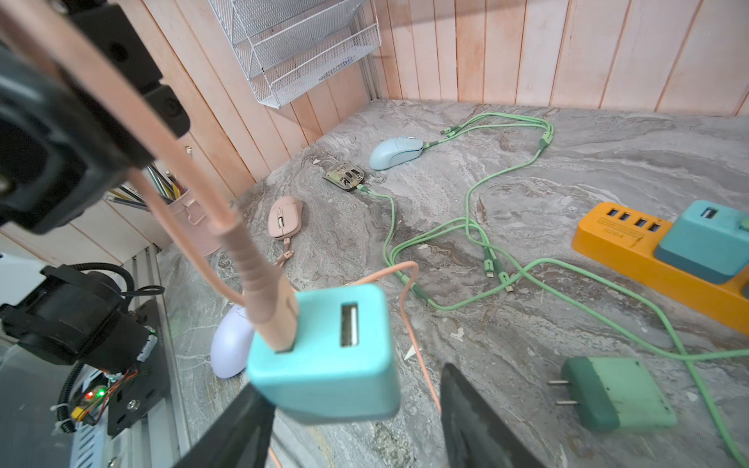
For the fingertips to be even with the green adapter @ [615, 394], the arm must advance 5.3 centimeters.
For the fingertips to be even with the pink mouse @ [284, 217], the arm must advance 36.6 centimeters.
Lining up the fingers on the green adapter @ [615, 394] means moving them 17.5 centimeters to the right and 8.7 centimeters down.
For the fingers to line up with the teal charger block @ [323, 357], the hand should shift 1.0 centimeters to the left.
The lateral correction needed for the pink mouse @ [284, 217] is to the left.
